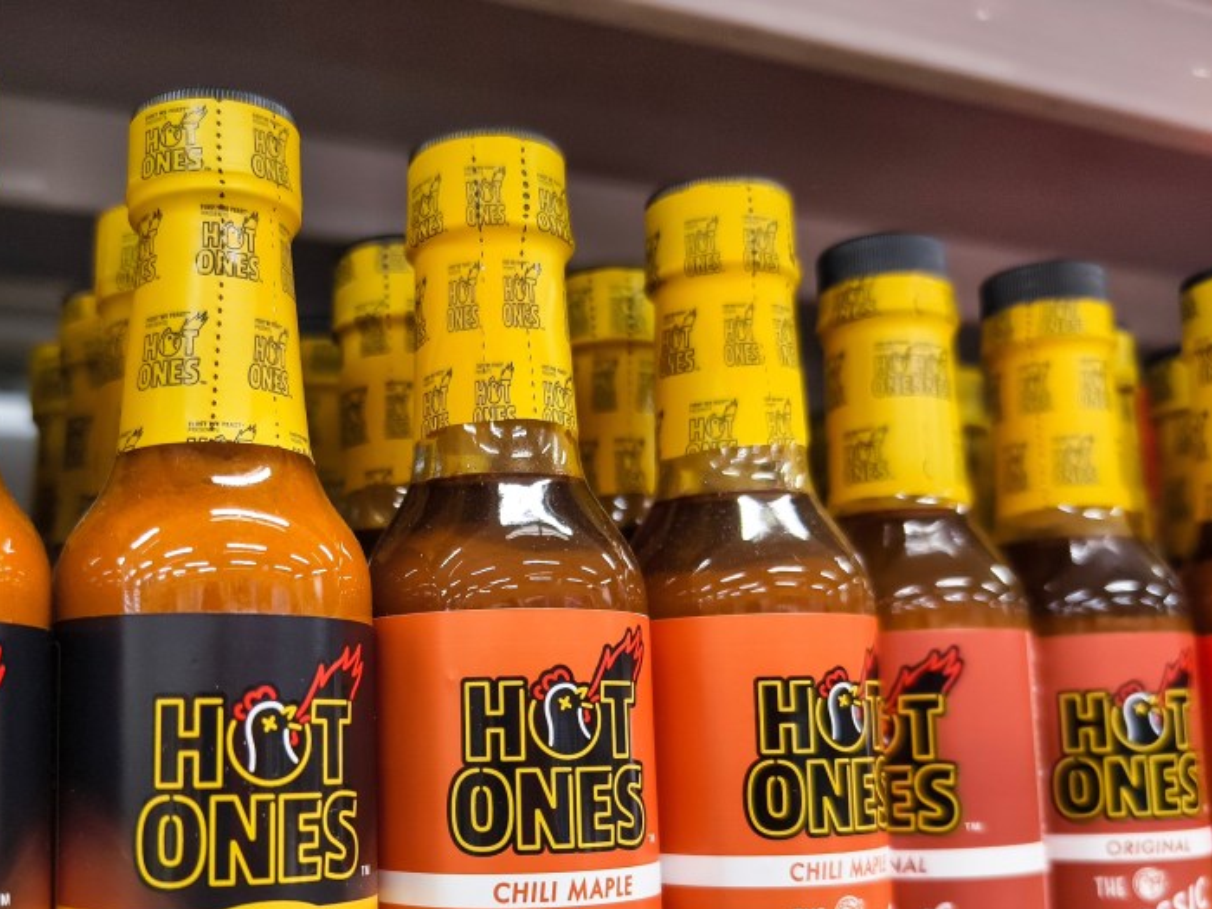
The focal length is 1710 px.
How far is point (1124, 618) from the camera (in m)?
0.346
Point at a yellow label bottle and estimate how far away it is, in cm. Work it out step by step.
Location: (374, 381)
Opposite edges: (371, 551), (374, 239)
Size in the image = √((374 - 371)² + (551 - 239)²) = 312 px
True size ≈ 6.1 cm
Distance = focal length × true size / size in the image = 1710 × 6.1 / 312 = 33.4 cm
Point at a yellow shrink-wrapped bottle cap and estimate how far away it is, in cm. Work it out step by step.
Location: (213, 153)
Opposite edges: (127, 142), (296, 160)
Size in the image = √((296 - 127)² + (160 - 142)²) = 170 px
True size ≈ 2.6 cm
Distance = focal length × true size / size in the image = 1710 × 2.6 / 170 = 26.2 cm
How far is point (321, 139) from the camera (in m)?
0.380
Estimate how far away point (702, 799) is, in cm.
28.6
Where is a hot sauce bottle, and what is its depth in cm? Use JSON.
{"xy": [213, 762], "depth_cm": 24.1}
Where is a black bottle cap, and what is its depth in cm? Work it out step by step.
Location: (1044, 284)
Opposite edges: (984, 293), (1103, 277)
Size in the image = √((1103 - 984)² + (293 - 277)²) = 120 px
True size ≈ 2.6 cm
Distance = focal length × true size / size in the image = 1710 × 2.6 / 120 = 37.0 cm
